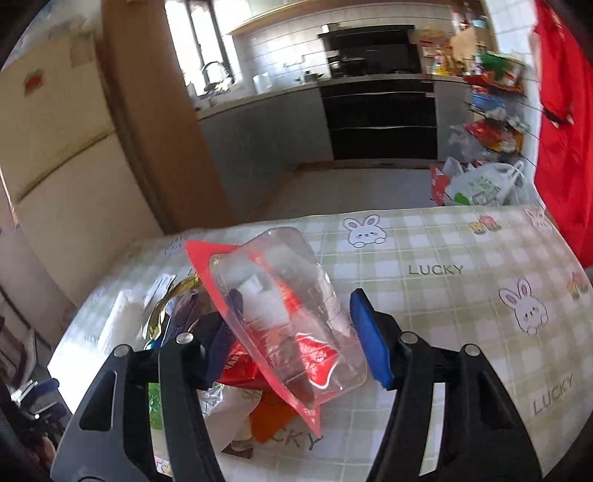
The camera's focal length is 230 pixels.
1. Q: distance between the point at <406, 110> and the point at <352, 90>?
A. 83.3 centimetres
B. 44.3 centimetres
B. 44.3 centimetres
2. Q: distance between the point at <403, 343> and the point at <140, 308>?
A. 36.9 centimetres
B. 19.7 centimetres
A. 36.9 centimetres
3. Q: distance between the point at <227, 130> and the point at <337, 404>?
A. 189.9 centimetres
B. 128.6 centimetres
B. 128.6 centimetres
4. is the point at <352, 90> nearer to camera compared to the point at <403, 343>
A. Yes
B. No
B. No
5. Find the depth of the point at <337, 404>.
A. 3.7 centimetres
B. 11.0 centimetres
C. 6.4 centimetres
D. 18.8 centimetres
D. 18.8 centimetres
6. Find the depth of the point at <270, 127>.
A. 77.7 centimetres
B. 583.5 centimetres
C. 152.1 centimetres
D. 298.0 centimetres
C. 152.1 centimetres
